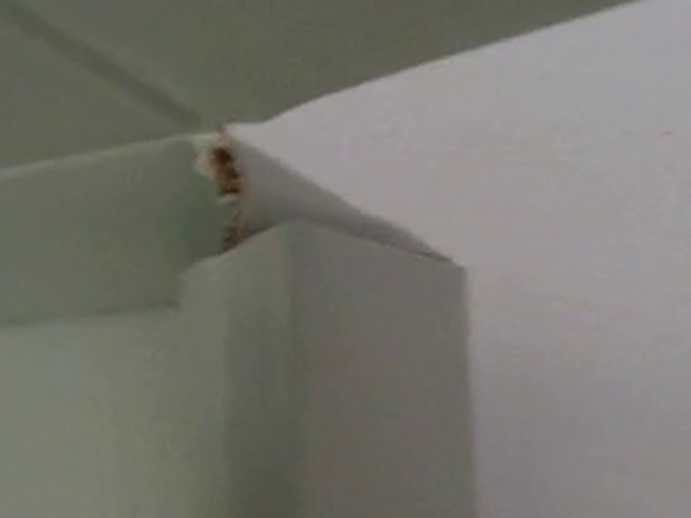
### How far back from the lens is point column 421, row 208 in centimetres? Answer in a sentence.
Along the camera's viewing axis, point column 421, row 208 is 14.8 cm out.

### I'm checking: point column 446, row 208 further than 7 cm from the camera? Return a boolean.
true

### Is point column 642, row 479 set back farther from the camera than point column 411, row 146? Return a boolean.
false

